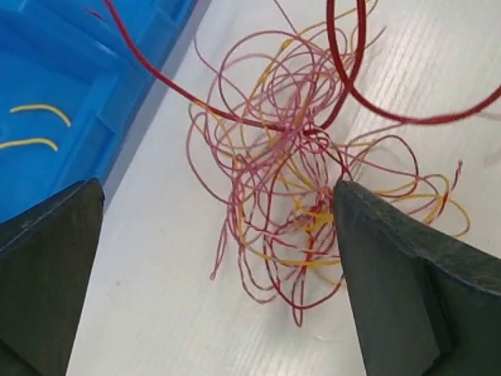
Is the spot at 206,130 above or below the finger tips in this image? above
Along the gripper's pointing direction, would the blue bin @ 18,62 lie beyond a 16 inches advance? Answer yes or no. no
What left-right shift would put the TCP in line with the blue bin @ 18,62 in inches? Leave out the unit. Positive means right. -6.7
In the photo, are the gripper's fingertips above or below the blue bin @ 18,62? below
